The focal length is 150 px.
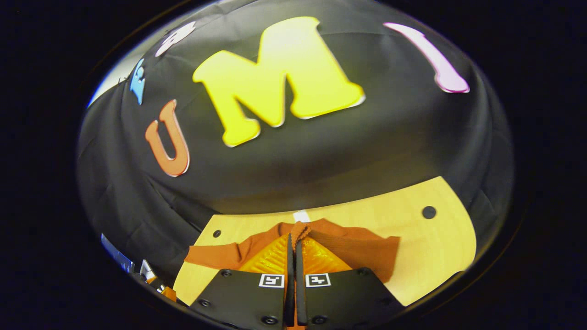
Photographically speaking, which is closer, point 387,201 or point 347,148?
point 347,148

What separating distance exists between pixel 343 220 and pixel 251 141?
38.9 cm

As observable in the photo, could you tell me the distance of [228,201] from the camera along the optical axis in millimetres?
541

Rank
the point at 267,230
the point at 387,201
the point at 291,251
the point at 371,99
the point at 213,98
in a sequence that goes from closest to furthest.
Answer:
the point at 291,251
the point at 371,99
the point at 213,98
the point at 387,201
the point at 267,230

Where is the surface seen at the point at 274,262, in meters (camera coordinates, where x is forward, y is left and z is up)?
(0.082, 0.014, -0.074)

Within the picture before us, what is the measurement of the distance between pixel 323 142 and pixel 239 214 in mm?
561

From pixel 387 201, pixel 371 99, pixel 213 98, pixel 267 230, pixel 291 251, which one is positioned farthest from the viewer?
pixel 267 230

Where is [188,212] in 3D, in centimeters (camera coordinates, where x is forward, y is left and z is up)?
(69.4, 65.0, -30.8)

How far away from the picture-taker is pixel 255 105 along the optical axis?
0.299m

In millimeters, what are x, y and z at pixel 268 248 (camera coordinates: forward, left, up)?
(105, 22, -75)

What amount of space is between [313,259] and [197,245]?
77.1 cm

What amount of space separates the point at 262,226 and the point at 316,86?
0.563 m

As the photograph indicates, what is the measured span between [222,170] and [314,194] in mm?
311

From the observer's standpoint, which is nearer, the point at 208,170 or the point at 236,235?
the point at 208,170

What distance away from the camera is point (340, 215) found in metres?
0.457

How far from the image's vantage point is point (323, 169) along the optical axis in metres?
0.387

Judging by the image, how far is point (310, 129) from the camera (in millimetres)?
318

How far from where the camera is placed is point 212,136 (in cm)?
36.8

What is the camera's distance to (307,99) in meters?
0.274

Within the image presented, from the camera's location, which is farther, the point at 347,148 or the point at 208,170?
the point at 208,170

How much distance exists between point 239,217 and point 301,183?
1.345 feet

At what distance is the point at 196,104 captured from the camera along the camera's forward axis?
12.43 inches

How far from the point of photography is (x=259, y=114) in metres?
0.311
